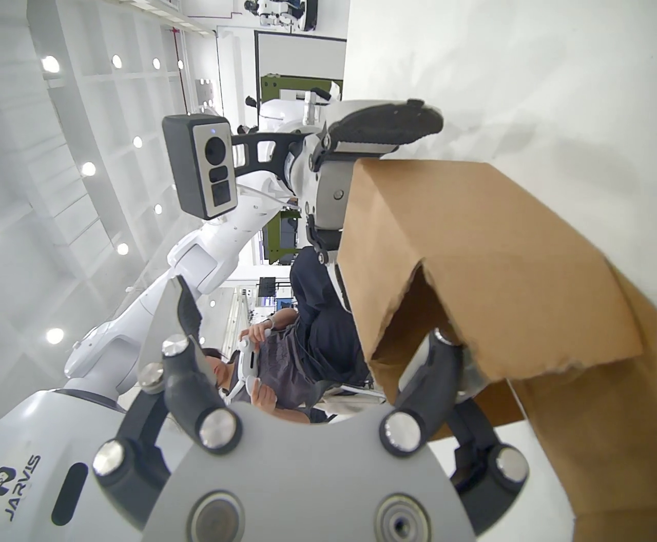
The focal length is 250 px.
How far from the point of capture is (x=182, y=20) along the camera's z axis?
14.786 ft

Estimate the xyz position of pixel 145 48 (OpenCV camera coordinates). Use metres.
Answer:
(-3.639, -4.429, 4.601)

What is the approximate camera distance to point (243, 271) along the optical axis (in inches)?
249.46

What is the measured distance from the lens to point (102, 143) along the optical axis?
4006 mm

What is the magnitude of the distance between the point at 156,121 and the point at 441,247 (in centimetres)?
705.3

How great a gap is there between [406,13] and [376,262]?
25.7 cm

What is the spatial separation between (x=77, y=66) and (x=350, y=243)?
589.4 centimetres

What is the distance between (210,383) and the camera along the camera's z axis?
7.2cm

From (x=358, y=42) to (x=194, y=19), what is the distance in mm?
7223

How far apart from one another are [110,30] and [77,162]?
244.5 cm

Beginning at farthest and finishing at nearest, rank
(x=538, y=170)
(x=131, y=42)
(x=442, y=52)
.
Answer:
(x=131, y=42)
(x=442, y=52)
(x=538, y=170)

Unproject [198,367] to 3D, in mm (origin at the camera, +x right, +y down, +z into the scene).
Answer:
(-39, 33, 75)

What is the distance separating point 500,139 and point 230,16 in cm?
705.8

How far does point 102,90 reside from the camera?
387.4 cm

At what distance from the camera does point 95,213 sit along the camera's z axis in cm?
413.0

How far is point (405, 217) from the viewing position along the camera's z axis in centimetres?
9.2

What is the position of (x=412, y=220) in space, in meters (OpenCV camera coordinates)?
(0.034, -0.016, 0.091)

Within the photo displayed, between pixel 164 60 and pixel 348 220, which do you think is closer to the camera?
pixel 348 220

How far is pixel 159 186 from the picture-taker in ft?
18.01

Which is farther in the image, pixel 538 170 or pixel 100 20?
pixel 100 20

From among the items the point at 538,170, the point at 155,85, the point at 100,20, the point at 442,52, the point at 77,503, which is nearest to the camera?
the point at 538,170

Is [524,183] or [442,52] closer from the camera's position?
[524,183]

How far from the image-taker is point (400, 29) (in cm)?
22.0
